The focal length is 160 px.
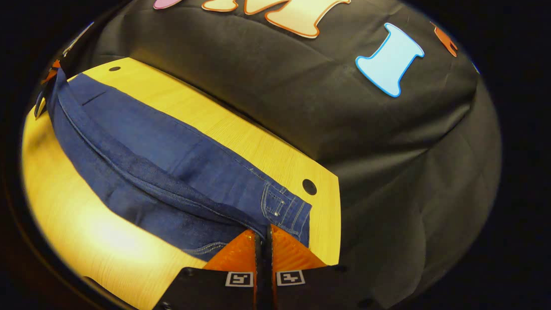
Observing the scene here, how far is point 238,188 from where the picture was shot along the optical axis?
0.976 ft

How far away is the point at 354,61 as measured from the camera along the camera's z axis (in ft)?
0.907

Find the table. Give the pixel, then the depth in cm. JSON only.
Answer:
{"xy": [242, 130], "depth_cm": 43.2}

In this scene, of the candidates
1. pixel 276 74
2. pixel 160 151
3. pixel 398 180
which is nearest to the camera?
pixel 160 151

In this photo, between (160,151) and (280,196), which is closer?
(160,151)

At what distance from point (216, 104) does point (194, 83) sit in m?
0.111

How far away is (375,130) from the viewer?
1.257 feet

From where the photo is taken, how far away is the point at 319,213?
37.4cm

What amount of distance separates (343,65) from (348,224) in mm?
733

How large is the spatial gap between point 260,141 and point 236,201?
21.7 centimetres

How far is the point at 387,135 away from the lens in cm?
38.3

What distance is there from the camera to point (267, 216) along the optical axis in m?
0.288

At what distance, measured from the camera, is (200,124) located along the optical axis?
0.352 m

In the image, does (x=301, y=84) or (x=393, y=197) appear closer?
(x=301, y=84)

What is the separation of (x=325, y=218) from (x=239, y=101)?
42.2 centimetres

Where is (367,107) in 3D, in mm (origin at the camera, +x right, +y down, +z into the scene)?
(237, -139, 346)

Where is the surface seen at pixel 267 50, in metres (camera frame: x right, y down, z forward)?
(-0.012, -0.274, 0.299)

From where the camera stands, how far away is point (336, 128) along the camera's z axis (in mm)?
411
